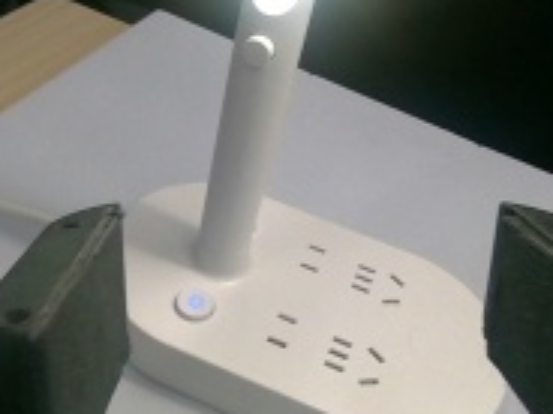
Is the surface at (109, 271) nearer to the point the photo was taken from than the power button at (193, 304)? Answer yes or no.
Yes.
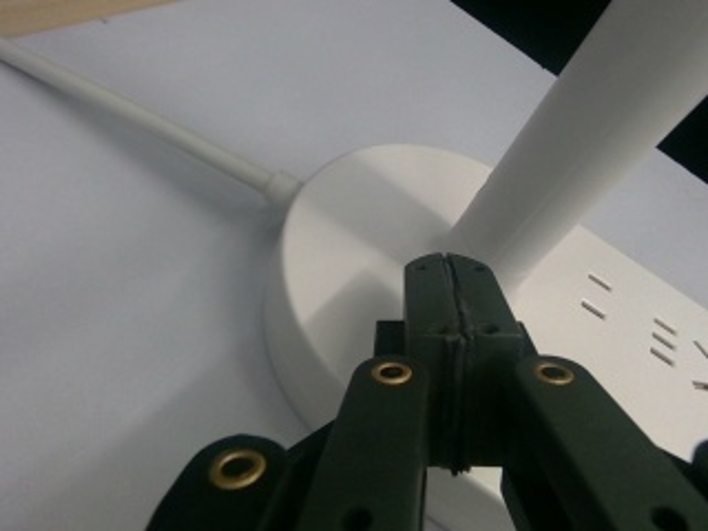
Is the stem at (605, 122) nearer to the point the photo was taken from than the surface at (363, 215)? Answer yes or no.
Yes.
